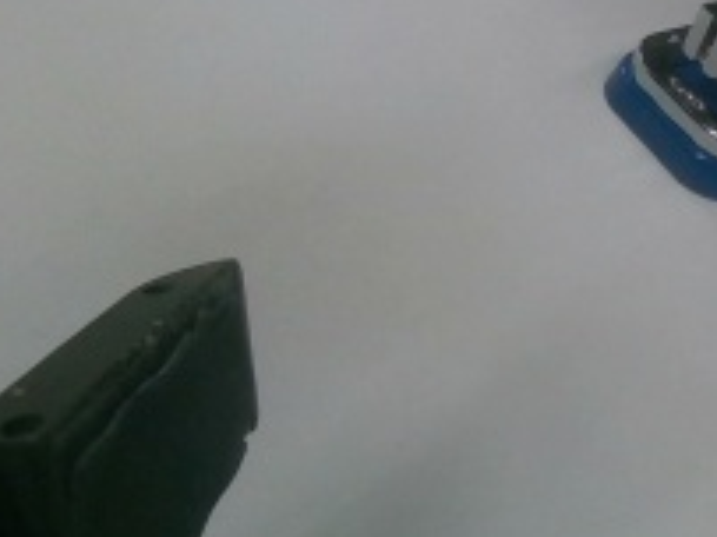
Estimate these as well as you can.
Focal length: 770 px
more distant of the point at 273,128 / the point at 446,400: The point at 273,128
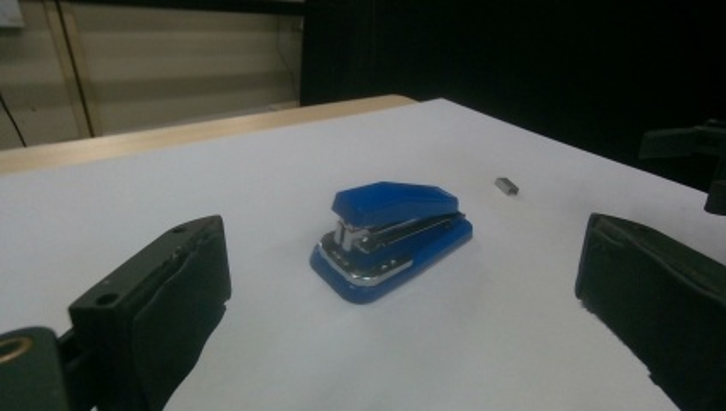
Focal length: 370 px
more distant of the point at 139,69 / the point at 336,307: The point at 139,69
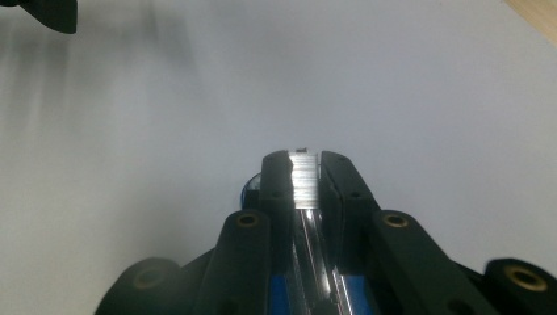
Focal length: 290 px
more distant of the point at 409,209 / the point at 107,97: The point at 107,97
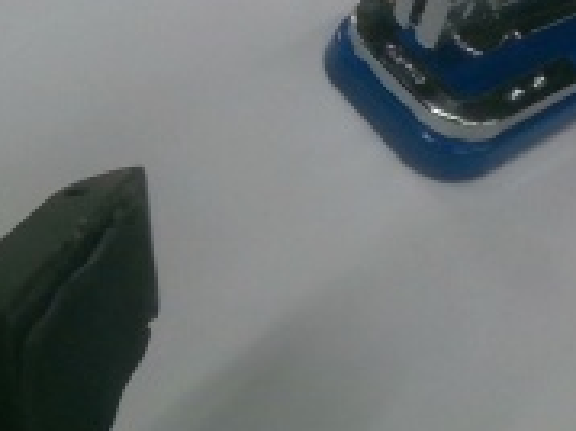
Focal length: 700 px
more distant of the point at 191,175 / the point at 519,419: The point at 191,175
